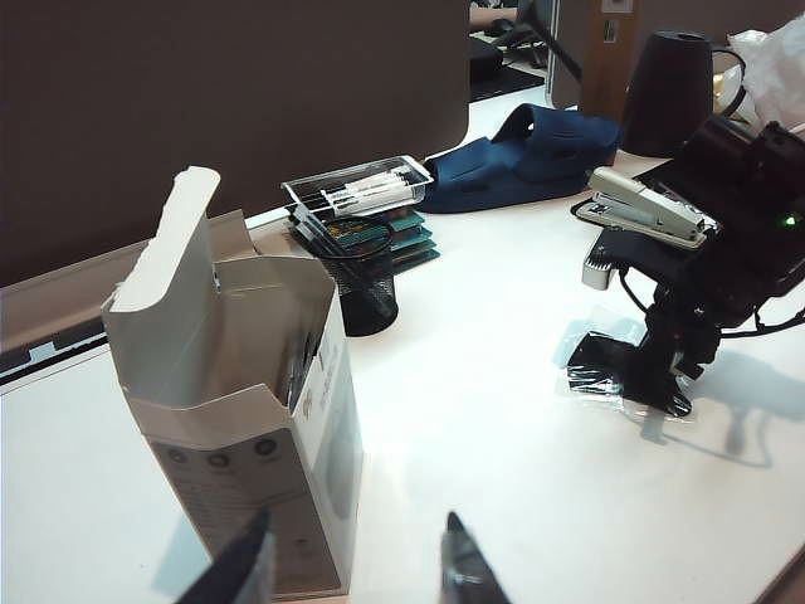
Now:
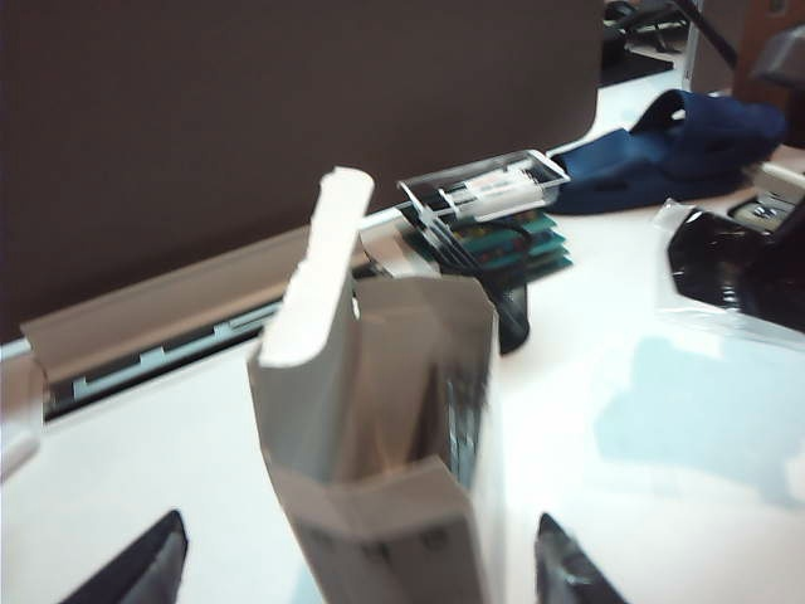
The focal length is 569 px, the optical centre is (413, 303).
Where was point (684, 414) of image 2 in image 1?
[515, 373]
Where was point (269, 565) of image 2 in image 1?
[153, 518]
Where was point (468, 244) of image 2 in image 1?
[344, 238]
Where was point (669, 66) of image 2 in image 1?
[541, 81]
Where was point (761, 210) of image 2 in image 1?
[596, 207]
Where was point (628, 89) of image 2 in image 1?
[501, 102]
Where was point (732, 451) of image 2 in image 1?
[548, 399]
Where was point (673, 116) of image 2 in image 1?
[529, 127]
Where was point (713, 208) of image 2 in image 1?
[561, 206]
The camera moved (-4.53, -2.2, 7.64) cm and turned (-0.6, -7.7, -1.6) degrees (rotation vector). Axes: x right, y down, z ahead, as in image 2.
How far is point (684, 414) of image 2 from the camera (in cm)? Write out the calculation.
In image 1: (515, 373)
Lens distortion: small
With the camera's turn undone = (515, 373) rotated by (0.6, 7.7, 1.6) degrees = (594, 373)
Disparity in x = 594 - 684 = -90 px
Pixels from centre = 594 - 413 = 181 px
Depth = (focal length * move right - pixels from centre * move ahead) / disparity = (569 * (-4.53) - 181 * 7.64) / (-90) = (-2577.57 - 1382.84) / (-90) = -3960.41 / (-90) = 44.0 cm
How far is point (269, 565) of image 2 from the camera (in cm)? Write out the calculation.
In image 1: (153, 518)
Lens distortion: small
With the camera's turn undone = (153, 518) rotated by (0.6, 7.7, 1.6) degrees = (236, 495)
Disparity in y = 495 - 565 = -70 px
Pixels from centre = 495 - 303 = 192 px
Depth = (focal length * move down - pixels from centre * move ahead) / disparity = (569 * (-2.2) - 192 * 7.64) / (-70) = (-1251.8 - 1466.88) / (-70) = -2718.68 / (-70) = 38.8 cm
